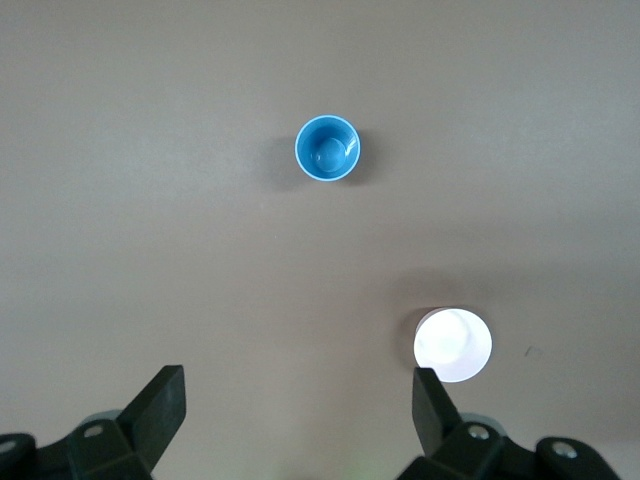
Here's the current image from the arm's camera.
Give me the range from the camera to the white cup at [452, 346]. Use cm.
I'd say 63.2 cm.

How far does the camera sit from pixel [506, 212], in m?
Looks like 0.602 m.

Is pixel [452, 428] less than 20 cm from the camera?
yes

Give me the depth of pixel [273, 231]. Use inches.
Pixel [273, 231] sits about 24.2 in away.

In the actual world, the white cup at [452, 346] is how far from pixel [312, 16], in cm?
approx 55.6 cm

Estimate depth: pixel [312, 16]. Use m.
Pixel [312, 16] sits about 0.567 m away.

